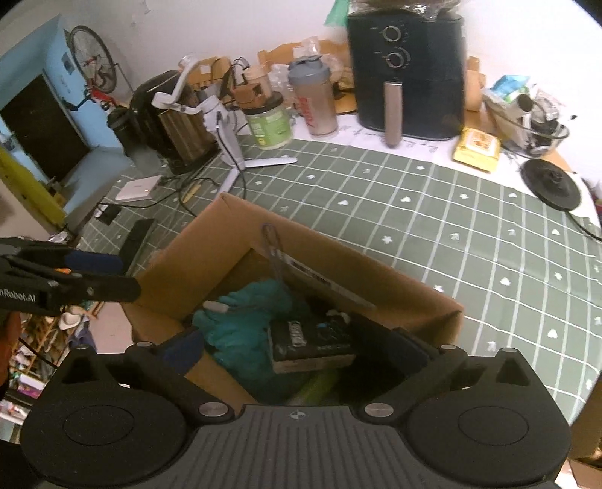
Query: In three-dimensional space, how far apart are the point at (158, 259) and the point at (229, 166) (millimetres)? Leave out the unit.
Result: 440
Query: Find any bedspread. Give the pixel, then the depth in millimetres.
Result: Not in the image
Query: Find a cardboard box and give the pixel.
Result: (410, 297)
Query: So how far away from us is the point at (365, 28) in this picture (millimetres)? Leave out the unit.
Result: 382
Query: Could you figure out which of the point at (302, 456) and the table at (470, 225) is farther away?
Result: table at (470, 225)
